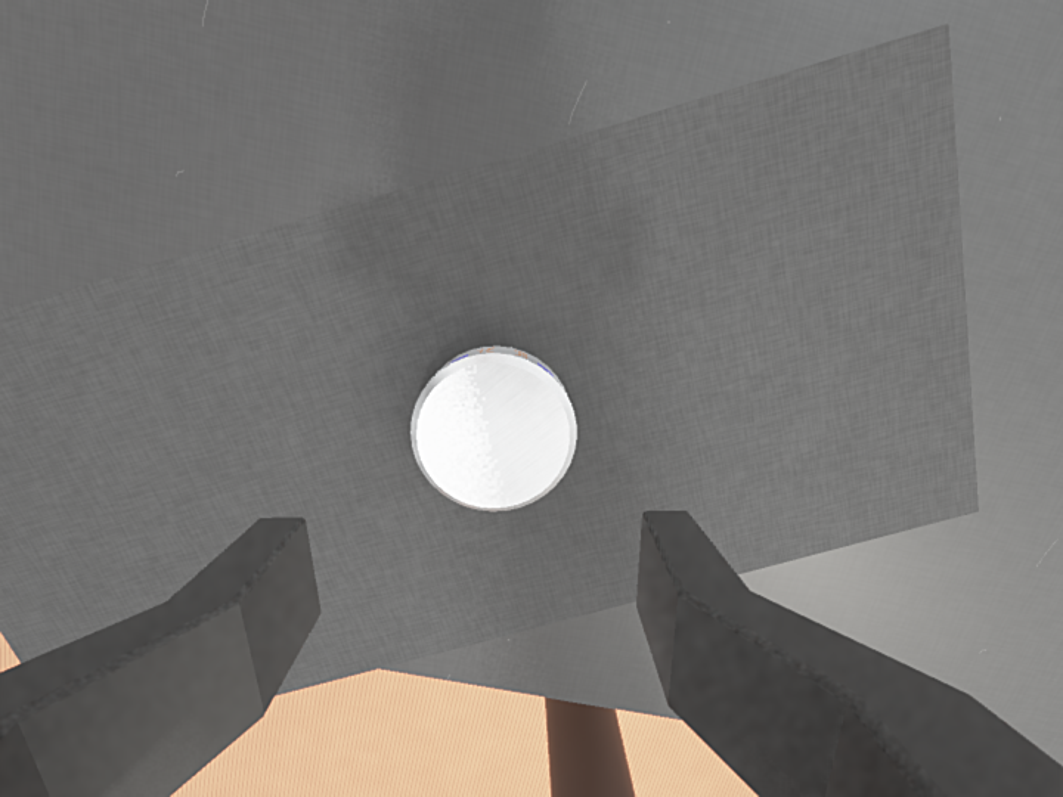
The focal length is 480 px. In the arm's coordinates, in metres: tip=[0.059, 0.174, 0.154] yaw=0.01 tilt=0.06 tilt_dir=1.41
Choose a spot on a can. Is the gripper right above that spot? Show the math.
Can: at (493, 430)
Where the gripper would land: (501, 396)
Offset right in the image ~ -0.004 m
Offset up in the image ~ -0.017 m
Image right, in the arm's axes = (cos(yaw), sin(yaw)) = (cos(0.01), sin(0.01)) = (1.000, 0.010)
Image up, in the arm's axes = (-sin(yaw), cos(yaw)) = (-0.010, 1.000)
Move = offset right * image right + offset up * image up = -0.004 * (1.000, 0.010) + (-0.017) * (-0.010, 1.000) = (-0.004, -0.017) m
Goal = tip + move = (0.059, 0.174) + (-0.004, -0.017) = (0.055, 0.157) m
Distance to move = sqrt((-0.004)**2 + (-0.017)**2) = 0.017 m
Lined up (within 0.02 m)? 0.017 < 0.02, so yes
